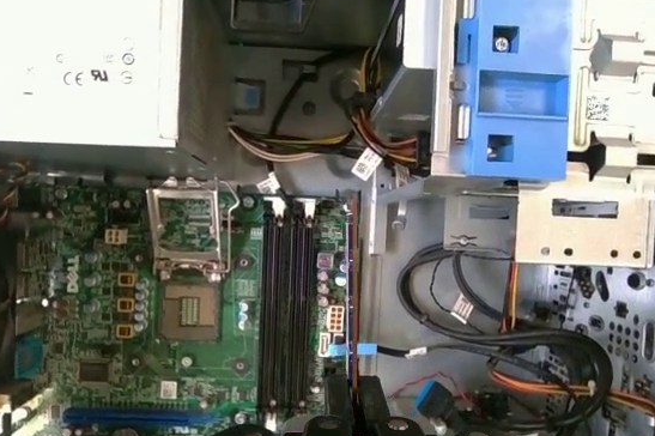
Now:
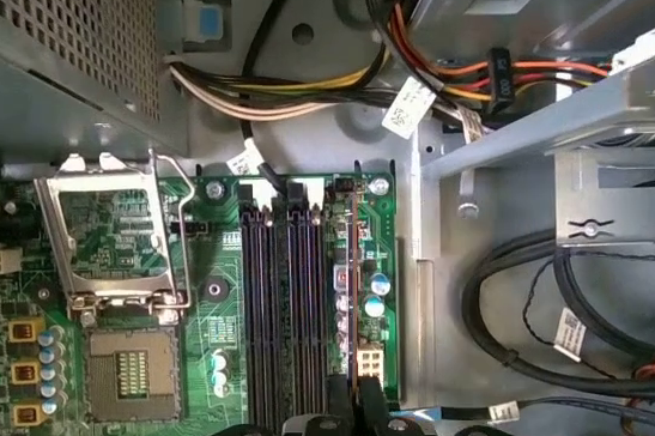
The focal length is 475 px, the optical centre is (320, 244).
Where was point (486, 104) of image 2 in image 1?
[414, 163]
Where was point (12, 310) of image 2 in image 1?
[118, 267]
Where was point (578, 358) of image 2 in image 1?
[465, 321]
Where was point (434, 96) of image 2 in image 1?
[381, 159]
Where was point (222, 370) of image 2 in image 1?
[244, 312]
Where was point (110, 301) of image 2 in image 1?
[180, 265]
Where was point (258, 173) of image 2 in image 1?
[275, 193]
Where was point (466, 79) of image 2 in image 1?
[402, 148]
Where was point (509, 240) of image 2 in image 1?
[430, 245]
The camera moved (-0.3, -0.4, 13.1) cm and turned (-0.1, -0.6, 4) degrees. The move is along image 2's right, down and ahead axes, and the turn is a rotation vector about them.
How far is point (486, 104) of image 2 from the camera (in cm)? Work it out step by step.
In image 1: (414, 163)
Lens distortion: small
Without the rotation = (414, 163) rotated by (0.1, 0.6, -4) degrees = (413, 155)
Parallax in x = 413 - 486 = -73 px
Pixels from centre = 413 - 320 = 93 px
Depth = (focal length * move right - pixels from centre * move ahead) / parallax = (475 * (-0.3) - 93 * 13.1) / (-73) = (-142.5 - 1218.3) / (-73) = -1360.8 / (-73) = 18.6 cm
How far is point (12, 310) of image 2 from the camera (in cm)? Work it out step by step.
In image 1: (118, 267)
Lens distortion: small
Without the rotation = (118, 267) rotated by (0.1, 0.6, -4) degrees = (126, 280)
Parallax in x = 126 - 12 = 114 px
Pixels from centre = 126 - 320 = -194 px
Depth = (focal length * move right - pixels from centre * move ahead) / parallax = (475 * (-0.3) - (-194) * 13.1) / 114 = (-142.5 - (-2541.4)) / 114 = 2398.9 / 114 = 21.0 cm
